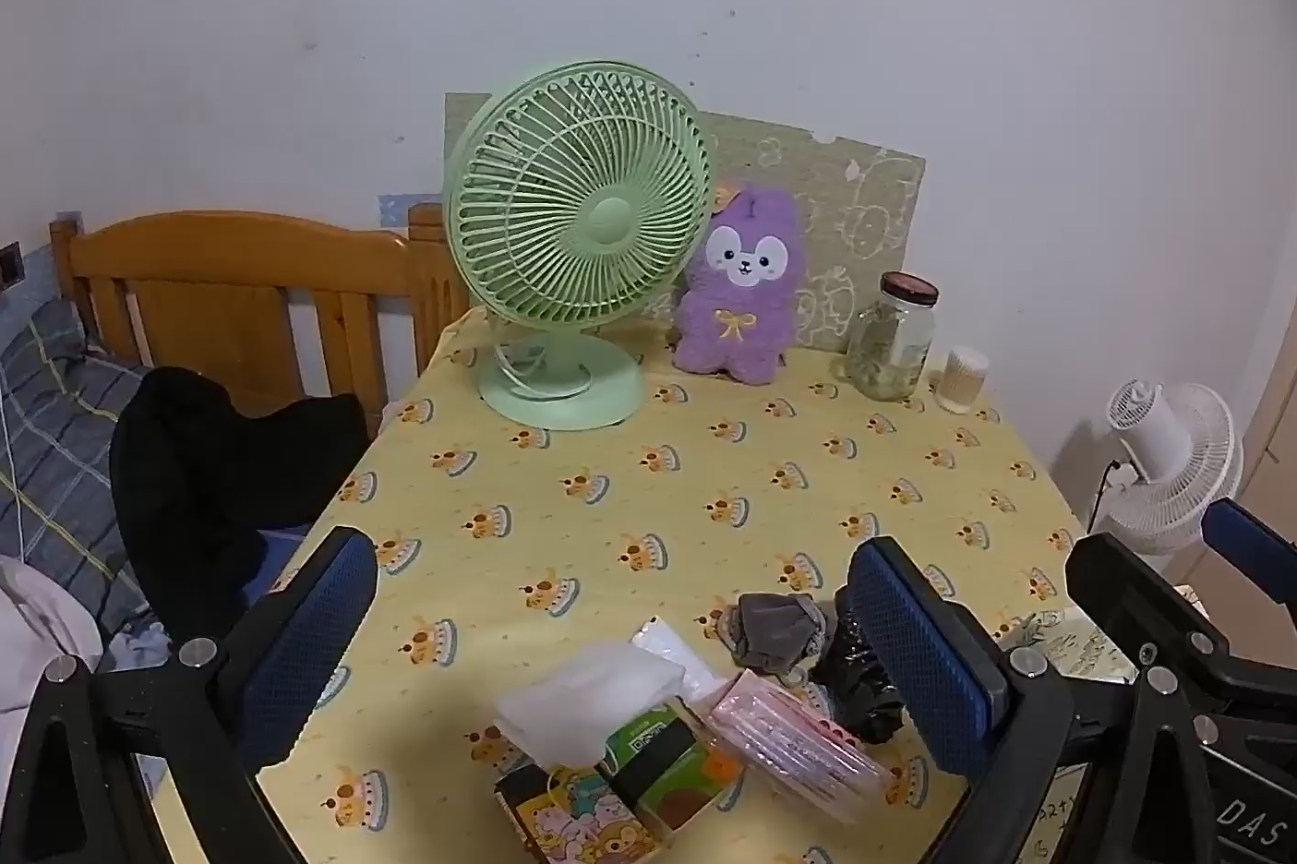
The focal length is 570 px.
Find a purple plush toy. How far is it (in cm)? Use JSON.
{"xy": [743, 289], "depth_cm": 59.0}
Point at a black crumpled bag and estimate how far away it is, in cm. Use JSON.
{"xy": [858, 677], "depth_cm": 27.7}
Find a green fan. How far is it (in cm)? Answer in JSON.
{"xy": [577, 224], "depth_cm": 38.5}
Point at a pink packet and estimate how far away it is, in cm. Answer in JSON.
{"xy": [798, 741], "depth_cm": 23.3}
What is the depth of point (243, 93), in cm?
61.3
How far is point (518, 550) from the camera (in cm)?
38.8
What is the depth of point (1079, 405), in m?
0.707
